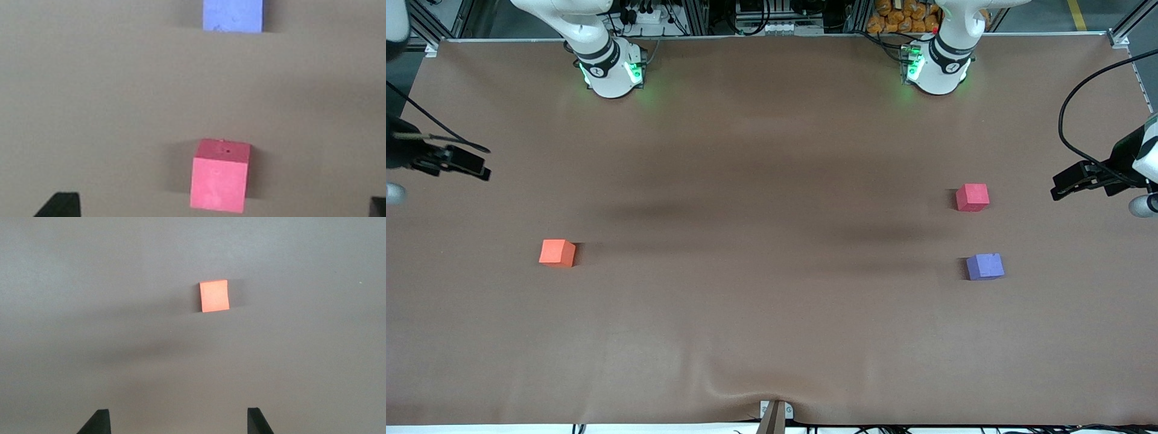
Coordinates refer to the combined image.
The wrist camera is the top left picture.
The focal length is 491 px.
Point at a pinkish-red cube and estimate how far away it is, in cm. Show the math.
Pixel: (220, 178)
Endpoints: (216, 209), (223, 141)
Size in the image = √((223 - 216)² + (209 - 141)²) = 68 px
Actual size ≈ 7.8 cm
Distance = focal length · actual size / size in the image = 491 · 7.8 / 68 = 56.3 cm
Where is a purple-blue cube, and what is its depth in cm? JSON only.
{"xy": [234, 1], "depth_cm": 50.7}
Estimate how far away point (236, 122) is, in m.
0.588
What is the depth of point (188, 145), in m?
0.594
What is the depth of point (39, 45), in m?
0.580
